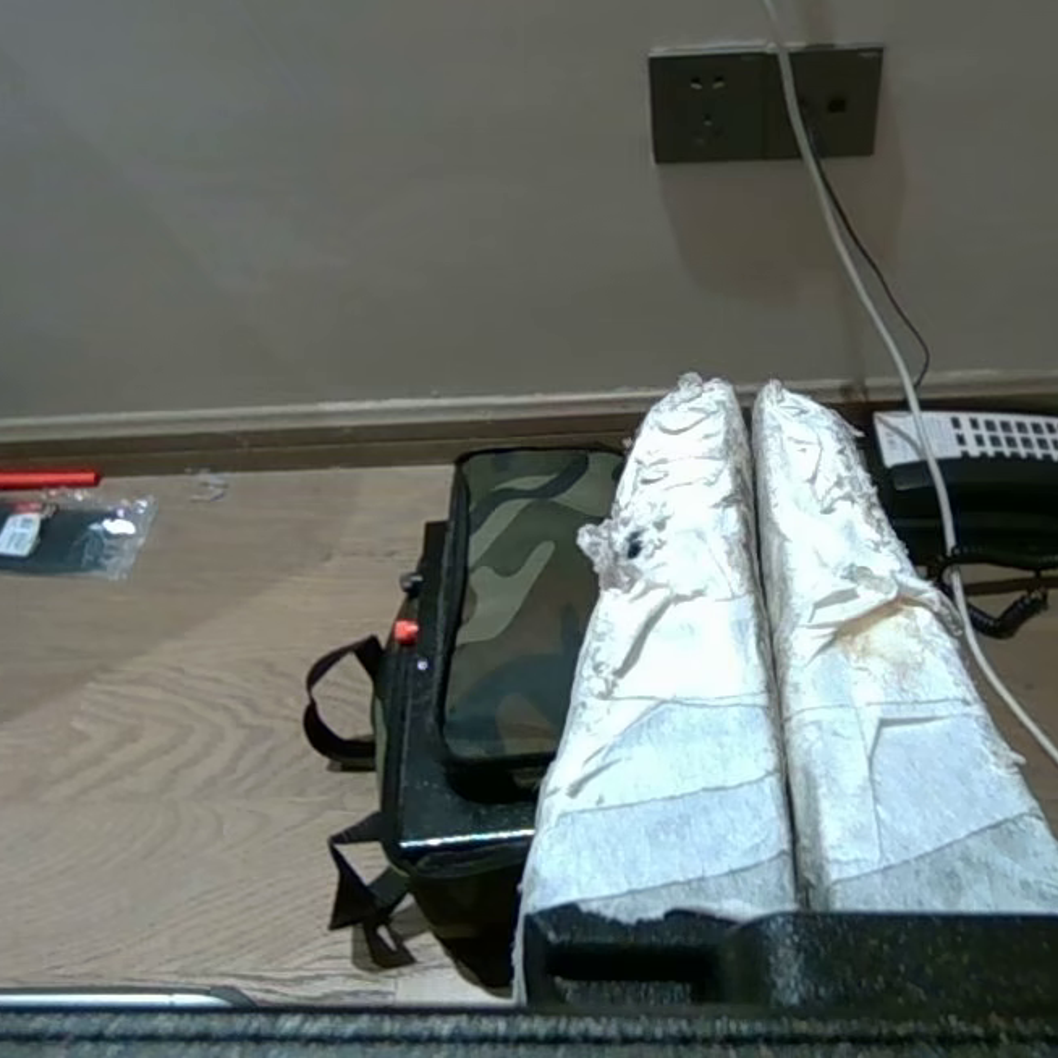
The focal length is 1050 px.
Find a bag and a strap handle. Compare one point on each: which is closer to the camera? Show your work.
Bag: at (474, 664), depth ≈ 68.0 cm
Strap handle: at (330, 748), depth ≈ 83.5 cm
Depths: 68.0 < 83.5
Closer: bag
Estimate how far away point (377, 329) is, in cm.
96.6
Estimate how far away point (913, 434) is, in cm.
98.6
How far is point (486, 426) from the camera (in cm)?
104.3
